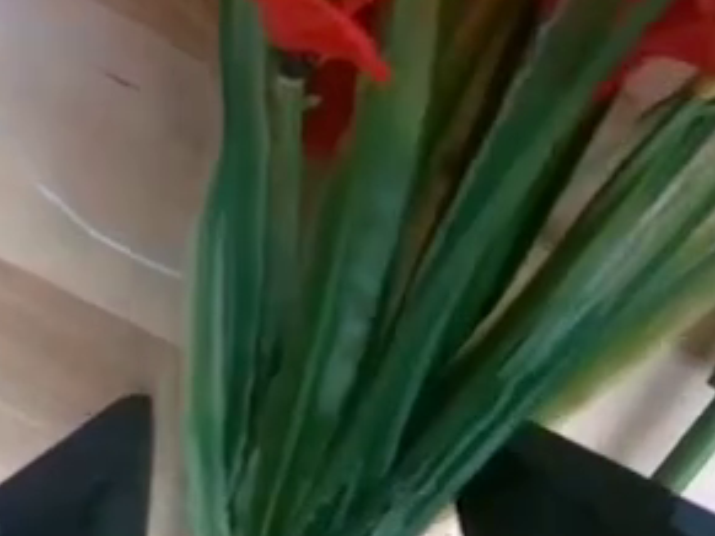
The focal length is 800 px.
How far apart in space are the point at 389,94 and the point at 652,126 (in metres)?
0.026

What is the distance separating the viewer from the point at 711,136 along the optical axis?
8.2cm

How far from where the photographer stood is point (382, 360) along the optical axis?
85mm

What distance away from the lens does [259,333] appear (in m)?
0.086

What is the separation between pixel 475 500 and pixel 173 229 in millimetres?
50

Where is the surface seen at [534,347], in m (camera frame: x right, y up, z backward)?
(0.018, -0.008, -0.087)

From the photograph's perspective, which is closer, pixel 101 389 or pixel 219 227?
pixel 219 227

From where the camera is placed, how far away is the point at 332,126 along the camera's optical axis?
0.081m

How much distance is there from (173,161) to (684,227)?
0.189 ft

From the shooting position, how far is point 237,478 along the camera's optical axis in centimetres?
9.0

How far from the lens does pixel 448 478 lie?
91 millimetres

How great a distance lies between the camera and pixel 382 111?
78mm

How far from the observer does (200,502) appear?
0.093 m

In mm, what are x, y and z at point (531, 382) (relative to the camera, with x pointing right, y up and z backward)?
(18, -12, -89)

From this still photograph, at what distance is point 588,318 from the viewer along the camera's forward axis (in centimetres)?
8.8

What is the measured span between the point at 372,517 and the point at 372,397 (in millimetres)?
15

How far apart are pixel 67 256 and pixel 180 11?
0.109ft

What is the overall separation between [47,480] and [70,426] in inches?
1.36

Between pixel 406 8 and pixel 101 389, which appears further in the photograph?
pixel 101 389

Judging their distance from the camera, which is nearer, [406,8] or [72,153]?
[406,8]

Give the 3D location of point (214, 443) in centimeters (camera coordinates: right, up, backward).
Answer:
(-1.6, -2.0, -8.9)
